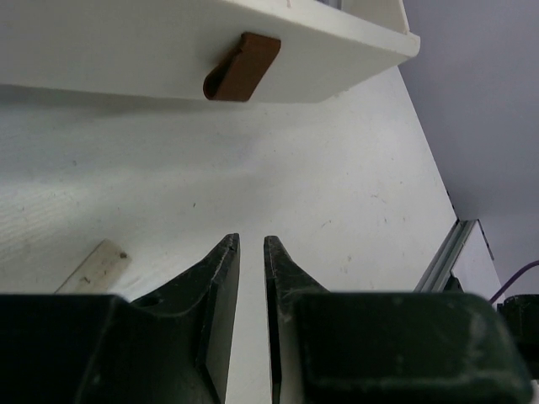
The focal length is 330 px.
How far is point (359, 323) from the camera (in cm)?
3.2
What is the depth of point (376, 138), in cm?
45.9
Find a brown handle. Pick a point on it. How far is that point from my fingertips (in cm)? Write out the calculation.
Where the fingertips would meet: at (251, 242), depth ≈ 14.9 cm
Brown handle: at (232, 82), depth ≈ 14.3 cm
Forward = object depth − fingertip depth = 14.3 − 14.9 = -0.6 cm
Right of the fingertips ≈ -0.8 cm
Down from the fingertips ≈ -7.0 cm
Distance = √(forward² + right² + down²) = √((-0.6)² + (-0.8)² + (-7.0)²) = 7.1 cm
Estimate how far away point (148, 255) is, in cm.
22.0
